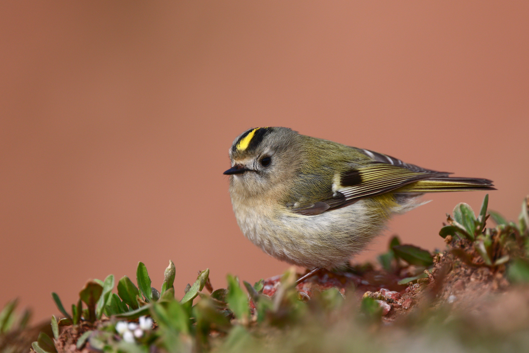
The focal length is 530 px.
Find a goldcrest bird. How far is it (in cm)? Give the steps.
Position in the image: (323, 193)
Endpoints: (230, 193), (494, 189)
Size in pixels = √((494 - 230)² + (193 - 189)²) = 264 px
True size ≈ 8.3 cm
Distance = focal length · true size / size in pixels = 530 · 8.3 / 264 = 16.7 cm
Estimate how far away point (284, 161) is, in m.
0.173
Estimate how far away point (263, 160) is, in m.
0.170
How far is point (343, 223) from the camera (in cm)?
15.7
